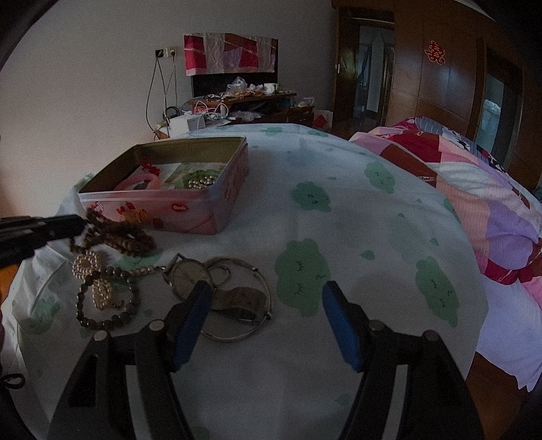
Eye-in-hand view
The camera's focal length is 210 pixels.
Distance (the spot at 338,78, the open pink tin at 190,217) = 3344 millimeters
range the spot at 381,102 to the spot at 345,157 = 4850 millimeters
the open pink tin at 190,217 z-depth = 174 millimeters
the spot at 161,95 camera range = 1146 millimeters
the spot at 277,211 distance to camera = 210 millimeters
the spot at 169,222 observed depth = 182 millimeters
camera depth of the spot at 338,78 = 2339 millimeters
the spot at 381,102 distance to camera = 3443 millimeters
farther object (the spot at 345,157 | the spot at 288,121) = the spot at 288,121
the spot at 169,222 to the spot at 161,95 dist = 1531 millimeters
